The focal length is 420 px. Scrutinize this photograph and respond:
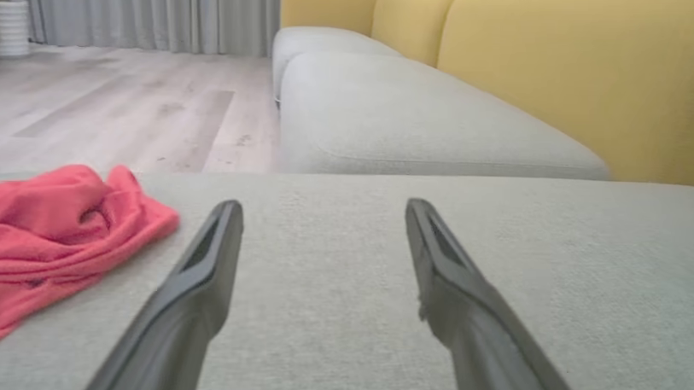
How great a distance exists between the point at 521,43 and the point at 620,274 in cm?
96.3

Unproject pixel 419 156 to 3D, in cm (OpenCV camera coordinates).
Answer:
(11.6, -6.2, 67.4)

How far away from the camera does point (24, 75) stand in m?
2.27

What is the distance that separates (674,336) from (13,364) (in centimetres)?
38.9

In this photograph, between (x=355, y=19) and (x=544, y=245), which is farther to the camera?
(x=355, y=19)

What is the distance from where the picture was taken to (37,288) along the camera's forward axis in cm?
23.1

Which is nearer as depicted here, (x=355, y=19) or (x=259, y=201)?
(x=259, y=201)

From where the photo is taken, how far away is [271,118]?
6.449 ft

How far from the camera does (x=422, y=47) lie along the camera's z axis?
1.80 m

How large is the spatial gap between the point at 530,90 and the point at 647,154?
15.22 inches

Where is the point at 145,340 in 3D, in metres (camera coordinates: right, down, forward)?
(-0.032, 0.023, 0.065)

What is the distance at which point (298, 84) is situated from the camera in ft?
3.77

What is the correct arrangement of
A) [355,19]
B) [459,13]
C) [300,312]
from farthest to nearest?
1. [355,19]
2. [459,13]
3. [300,312]

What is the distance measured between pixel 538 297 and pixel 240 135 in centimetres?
155.8

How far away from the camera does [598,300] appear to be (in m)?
0.30

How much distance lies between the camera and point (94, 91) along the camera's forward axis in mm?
2088

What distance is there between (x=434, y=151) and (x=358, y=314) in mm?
470

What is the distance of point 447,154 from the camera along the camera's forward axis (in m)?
0.69

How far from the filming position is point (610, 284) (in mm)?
316

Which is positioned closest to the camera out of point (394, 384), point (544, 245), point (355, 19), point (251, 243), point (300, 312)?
point (394, 384)

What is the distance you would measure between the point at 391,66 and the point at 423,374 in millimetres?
1150

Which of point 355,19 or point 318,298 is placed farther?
point 355,19

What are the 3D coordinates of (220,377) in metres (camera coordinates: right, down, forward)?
(-0.065, 0.094, 0.212)
